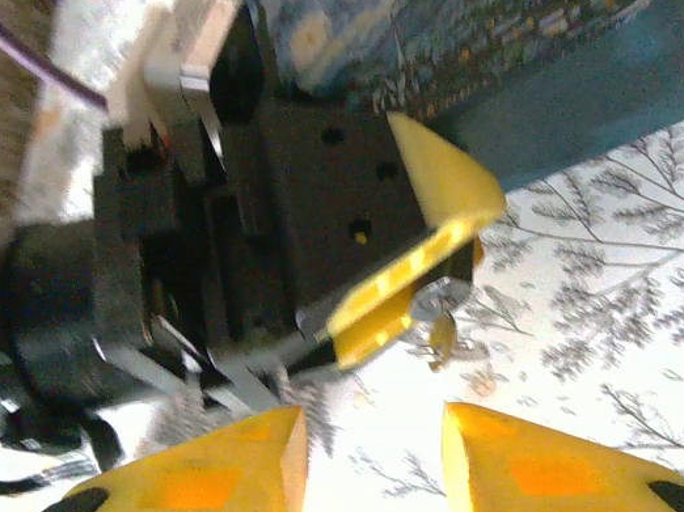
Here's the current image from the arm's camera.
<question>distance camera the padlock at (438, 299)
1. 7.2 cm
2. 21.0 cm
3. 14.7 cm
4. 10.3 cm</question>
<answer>3. 14.7 cm</answer>
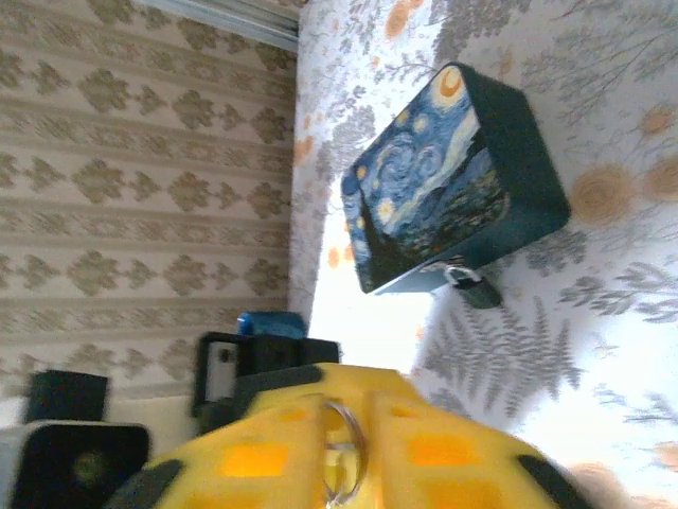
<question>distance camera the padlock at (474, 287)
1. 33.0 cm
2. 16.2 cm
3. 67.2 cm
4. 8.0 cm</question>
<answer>1. 33.0 cm</answer>
